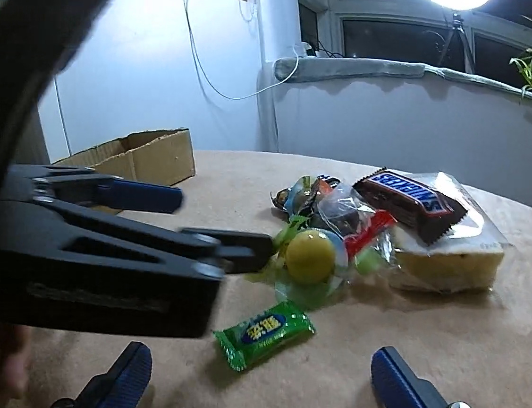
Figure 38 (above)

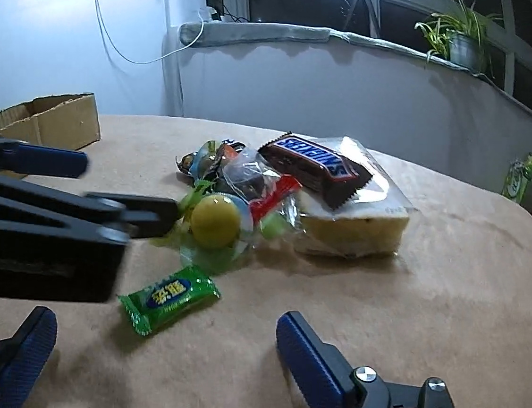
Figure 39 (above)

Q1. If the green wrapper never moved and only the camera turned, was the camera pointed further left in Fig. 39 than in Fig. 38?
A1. no

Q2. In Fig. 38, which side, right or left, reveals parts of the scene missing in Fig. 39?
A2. left

